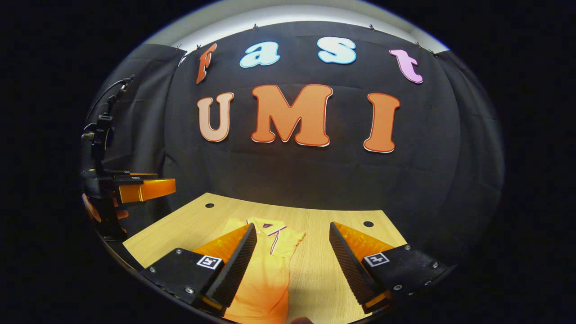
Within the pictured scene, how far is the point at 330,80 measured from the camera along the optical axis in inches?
20.34

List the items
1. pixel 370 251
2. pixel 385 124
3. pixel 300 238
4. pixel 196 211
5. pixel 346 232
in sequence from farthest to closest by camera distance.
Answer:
pixel 196 211, pixel 385 124, pixel 300 238, pixel 346 232, pixel 370 251

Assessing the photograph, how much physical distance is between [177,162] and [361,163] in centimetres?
105.3

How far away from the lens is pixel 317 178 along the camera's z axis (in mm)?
677

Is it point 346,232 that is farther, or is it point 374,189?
point 374,189

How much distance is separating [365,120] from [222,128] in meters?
0.71

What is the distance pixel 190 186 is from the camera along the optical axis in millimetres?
787

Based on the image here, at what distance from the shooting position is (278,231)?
1.658 ft

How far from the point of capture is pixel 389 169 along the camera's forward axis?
0.59m

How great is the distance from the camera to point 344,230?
11.9 centimetres

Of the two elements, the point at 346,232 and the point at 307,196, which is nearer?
the point at 346,232

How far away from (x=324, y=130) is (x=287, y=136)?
16.7 centimetres

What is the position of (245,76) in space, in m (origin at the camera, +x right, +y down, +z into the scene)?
(-0.227, -0.521, 0.587)

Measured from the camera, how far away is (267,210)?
700 millimetres

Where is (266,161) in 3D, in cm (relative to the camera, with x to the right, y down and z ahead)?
(-11.2, -2.2, 70.3)

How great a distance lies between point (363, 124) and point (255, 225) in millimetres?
675

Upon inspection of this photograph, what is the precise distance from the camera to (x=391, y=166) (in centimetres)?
57.9
